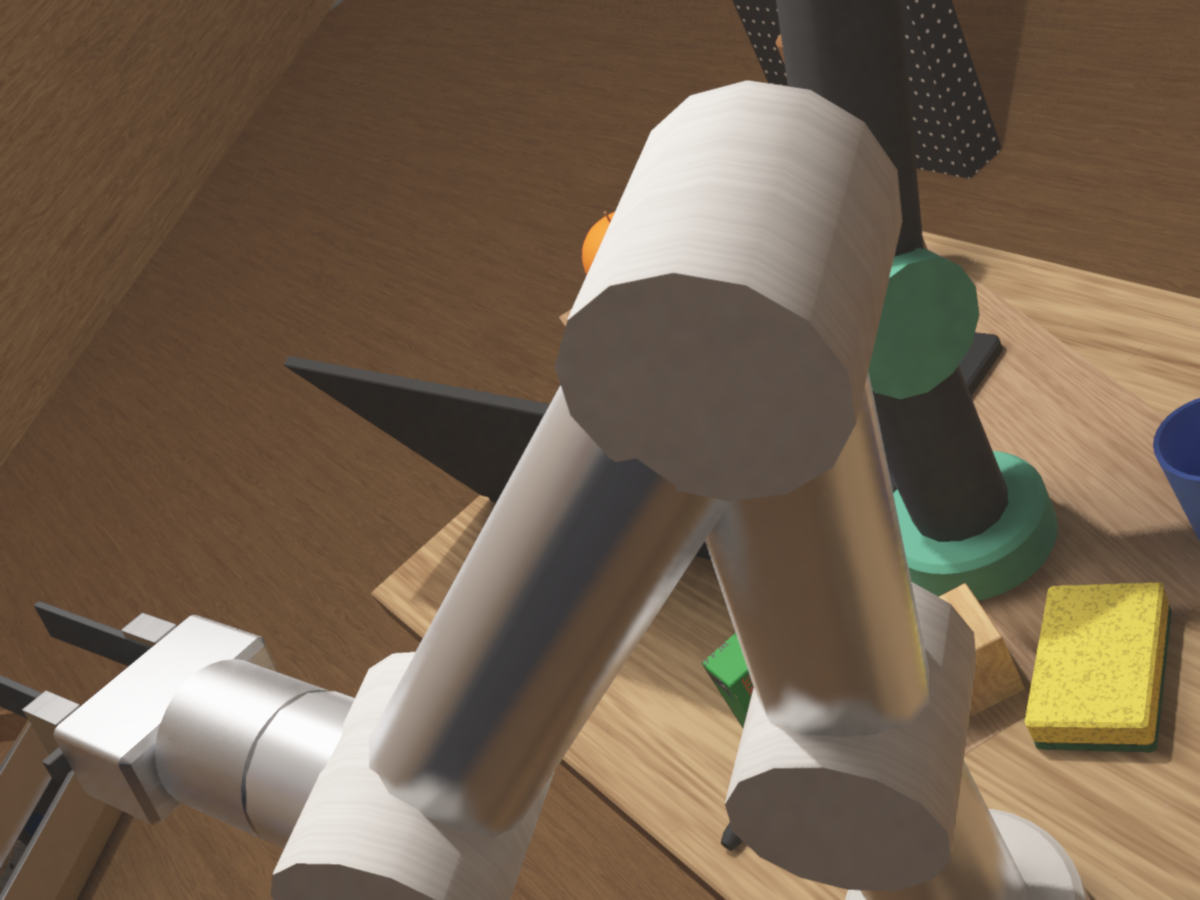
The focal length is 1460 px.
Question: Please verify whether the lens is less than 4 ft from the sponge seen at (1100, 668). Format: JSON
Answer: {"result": true}

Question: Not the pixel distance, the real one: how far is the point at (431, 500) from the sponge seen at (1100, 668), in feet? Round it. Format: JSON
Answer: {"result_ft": 7}

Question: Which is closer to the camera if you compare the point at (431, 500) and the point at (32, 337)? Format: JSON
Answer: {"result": "point at (431, 500)"}

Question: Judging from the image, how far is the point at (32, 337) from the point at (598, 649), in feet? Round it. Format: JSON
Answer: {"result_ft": 12}

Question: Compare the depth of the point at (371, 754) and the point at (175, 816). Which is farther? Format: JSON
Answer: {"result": "point at (175, 816)"}

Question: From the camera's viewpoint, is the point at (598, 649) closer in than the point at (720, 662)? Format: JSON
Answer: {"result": true}

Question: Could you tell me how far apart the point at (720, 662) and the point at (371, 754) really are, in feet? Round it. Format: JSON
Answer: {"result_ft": 1}

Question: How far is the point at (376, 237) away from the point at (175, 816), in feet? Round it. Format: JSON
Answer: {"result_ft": 6}

